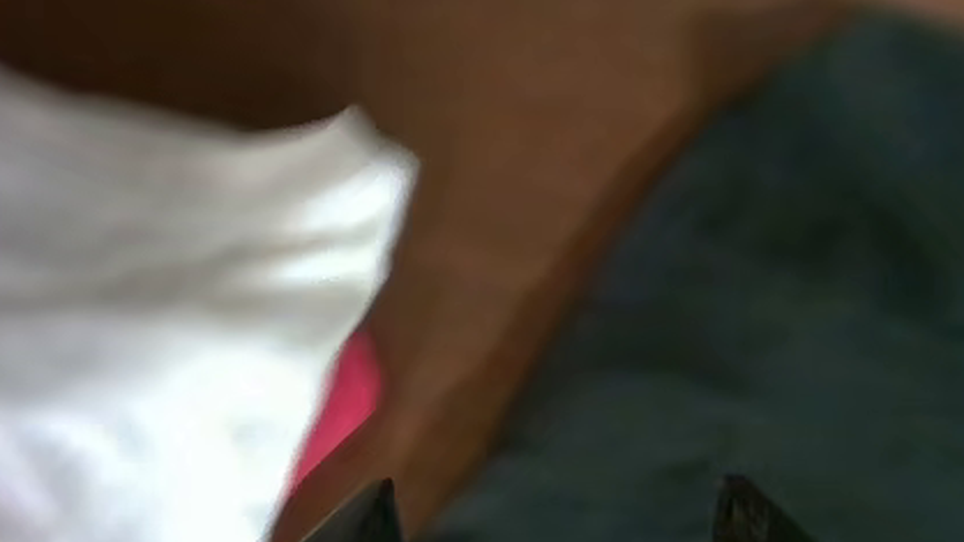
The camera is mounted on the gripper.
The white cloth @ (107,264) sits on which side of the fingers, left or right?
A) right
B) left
B) left
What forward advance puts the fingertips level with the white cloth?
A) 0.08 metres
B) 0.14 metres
A) 0.08 metres
